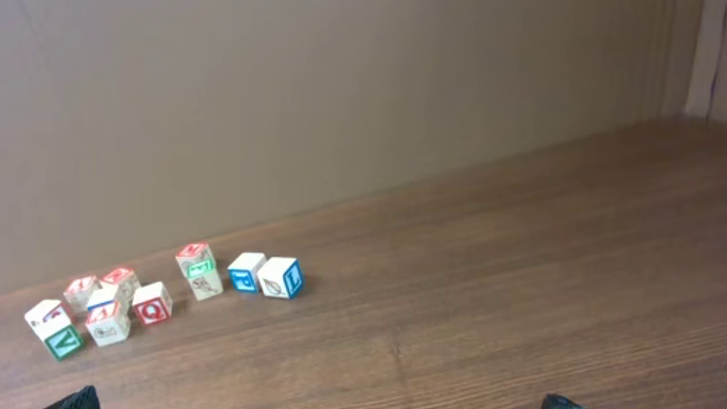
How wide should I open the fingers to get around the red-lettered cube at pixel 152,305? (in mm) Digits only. 37
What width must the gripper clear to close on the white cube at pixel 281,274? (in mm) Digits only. 43
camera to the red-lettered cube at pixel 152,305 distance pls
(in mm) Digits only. 462
